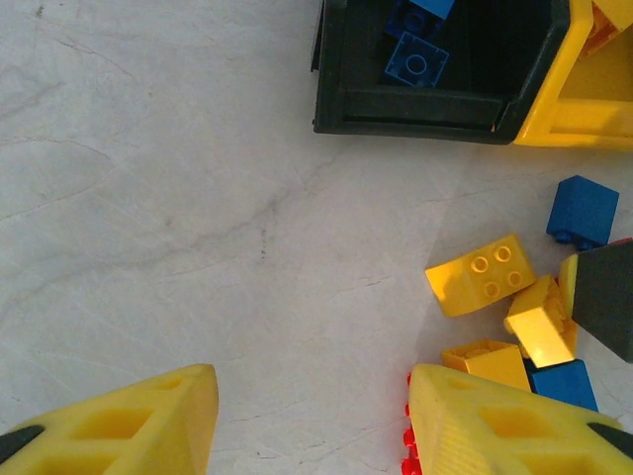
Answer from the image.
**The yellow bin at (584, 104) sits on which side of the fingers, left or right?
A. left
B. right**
B. right

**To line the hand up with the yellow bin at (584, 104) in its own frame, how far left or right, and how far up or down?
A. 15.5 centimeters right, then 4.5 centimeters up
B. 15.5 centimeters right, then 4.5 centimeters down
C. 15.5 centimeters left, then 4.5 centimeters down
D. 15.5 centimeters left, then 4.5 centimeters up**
A. 15.5 centimeters right, then 4.5 centimeters up

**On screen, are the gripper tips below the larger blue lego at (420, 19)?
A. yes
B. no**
A. yes

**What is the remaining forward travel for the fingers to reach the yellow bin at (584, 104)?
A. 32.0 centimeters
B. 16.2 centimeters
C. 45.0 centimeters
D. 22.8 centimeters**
B. 16.2 centimeters

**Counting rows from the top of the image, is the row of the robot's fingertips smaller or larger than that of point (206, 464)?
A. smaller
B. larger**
A. smaller

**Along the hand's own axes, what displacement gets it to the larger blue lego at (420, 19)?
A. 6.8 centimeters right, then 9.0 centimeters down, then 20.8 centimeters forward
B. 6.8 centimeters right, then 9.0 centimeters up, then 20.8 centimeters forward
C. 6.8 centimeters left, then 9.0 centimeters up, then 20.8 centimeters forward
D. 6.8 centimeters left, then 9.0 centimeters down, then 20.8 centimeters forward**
B. 6.8 centimeters right, then 9.0 centimeters up, then 20.8 centimeters forward

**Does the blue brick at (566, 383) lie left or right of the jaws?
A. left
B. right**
B. right

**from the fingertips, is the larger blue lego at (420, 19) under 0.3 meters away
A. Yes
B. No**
A. Yes

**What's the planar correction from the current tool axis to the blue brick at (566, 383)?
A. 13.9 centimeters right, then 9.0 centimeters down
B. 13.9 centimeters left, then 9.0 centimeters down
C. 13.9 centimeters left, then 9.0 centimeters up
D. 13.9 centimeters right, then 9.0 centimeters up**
A. 13.9 centimeters right, then 9.0 centimeters down

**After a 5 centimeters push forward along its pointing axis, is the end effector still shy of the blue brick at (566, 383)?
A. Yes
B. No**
A. Yes

